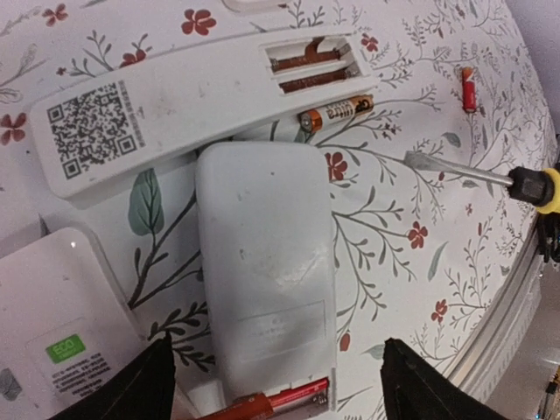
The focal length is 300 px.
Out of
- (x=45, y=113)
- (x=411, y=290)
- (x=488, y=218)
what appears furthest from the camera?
(x=488, y=218)

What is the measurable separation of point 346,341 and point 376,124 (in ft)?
0.393

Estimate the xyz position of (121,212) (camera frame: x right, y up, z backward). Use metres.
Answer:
(-0.059, -0.002, -0.103)

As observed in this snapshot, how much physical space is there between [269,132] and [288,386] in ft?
0.366

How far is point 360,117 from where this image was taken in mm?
152

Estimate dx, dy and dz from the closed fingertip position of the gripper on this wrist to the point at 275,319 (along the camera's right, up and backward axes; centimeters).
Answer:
(-0.1, 0.8, -1.5)

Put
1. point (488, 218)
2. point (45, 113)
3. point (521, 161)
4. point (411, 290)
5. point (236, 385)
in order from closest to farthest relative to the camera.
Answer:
1. point (45, 113)
2. point (236, 385)
3. point (411, 290)
4. point (488, 218)
5. point (521, 161)

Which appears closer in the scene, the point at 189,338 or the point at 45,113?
the point at 45,113

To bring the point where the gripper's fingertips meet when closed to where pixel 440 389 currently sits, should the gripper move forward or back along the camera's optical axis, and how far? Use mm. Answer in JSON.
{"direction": "back", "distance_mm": 35}

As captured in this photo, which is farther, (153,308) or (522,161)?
(522,161)

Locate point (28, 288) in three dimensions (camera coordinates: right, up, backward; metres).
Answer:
(-0.082, -0.027, -0.073)

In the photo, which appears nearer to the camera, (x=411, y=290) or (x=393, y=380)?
(x=393, y=380)

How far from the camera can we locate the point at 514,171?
9.0 centimetres

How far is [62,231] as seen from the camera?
0.261 feet

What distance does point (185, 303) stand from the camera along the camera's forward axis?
0.112m

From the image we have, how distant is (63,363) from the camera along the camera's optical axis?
0.075m

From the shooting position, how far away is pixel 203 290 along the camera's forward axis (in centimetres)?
11.5

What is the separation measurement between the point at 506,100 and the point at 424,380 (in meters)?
0.330

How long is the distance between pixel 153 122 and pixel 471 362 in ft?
0.971

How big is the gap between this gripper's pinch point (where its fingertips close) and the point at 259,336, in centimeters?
1.4

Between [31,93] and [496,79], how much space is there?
1.261 feet

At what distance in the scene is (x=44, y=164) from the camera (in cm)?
7.4

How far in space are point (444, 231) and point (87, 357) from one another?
21.0 centimetres

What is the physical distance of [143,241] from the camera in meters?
0.106

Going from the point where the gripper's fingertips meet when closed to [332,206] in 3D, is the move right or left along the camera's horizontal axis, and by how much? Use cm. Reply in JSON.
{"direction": "right", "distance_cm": 2.6}

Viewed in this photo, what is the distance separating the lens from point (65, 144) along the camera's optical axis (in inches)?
3.01

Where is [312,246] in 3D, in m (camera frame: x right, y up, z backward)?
(0.014, -0.016, -0.116)
